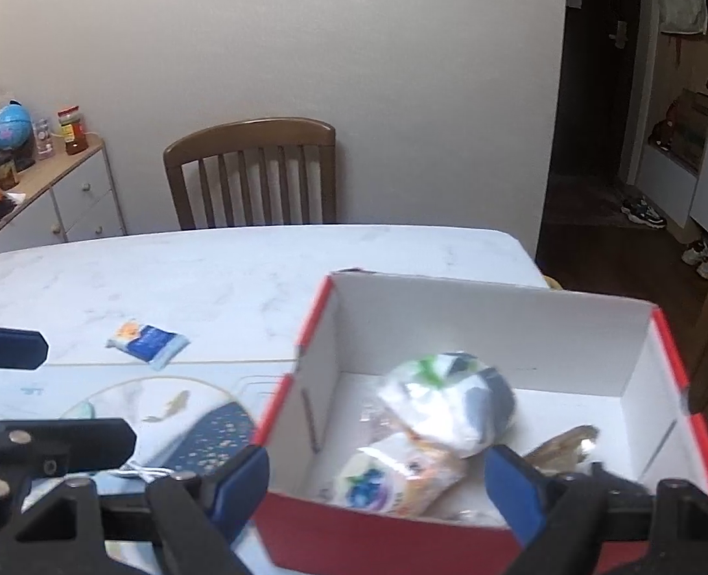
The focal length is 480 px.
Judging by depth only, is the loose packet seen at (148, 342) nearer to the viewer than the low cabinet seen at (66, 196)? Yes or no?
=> yes
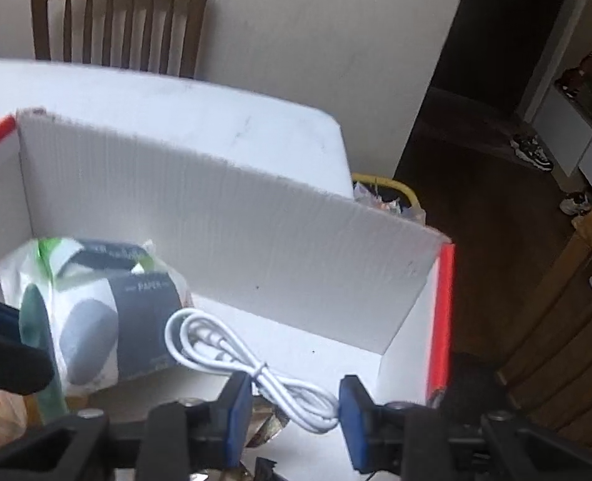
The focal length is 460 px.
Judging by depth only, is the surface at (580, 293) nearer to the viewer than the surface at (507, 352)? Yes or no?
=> no
